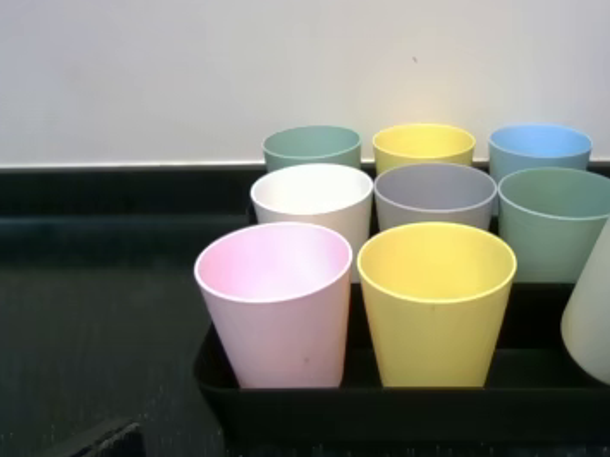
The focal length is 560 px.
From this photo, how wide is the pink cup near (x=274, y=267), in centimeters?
I'd say 6.5 centimeters.
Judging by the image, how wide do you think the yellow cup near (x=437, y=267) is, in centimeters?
About 6.4 centimeters.
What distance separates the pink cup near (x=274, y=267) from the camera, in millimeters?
I'd estimate 299 millimeters.
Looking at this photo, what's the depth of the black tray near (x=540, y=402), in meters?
About 0.259 meters from the camera.
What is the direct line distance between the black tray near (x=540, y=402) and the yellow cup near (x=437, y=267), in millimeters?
Roughly 89 millimeters in a straight line.
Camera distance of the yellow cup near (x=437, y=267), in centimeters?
Roughly 30.1 centimeters.
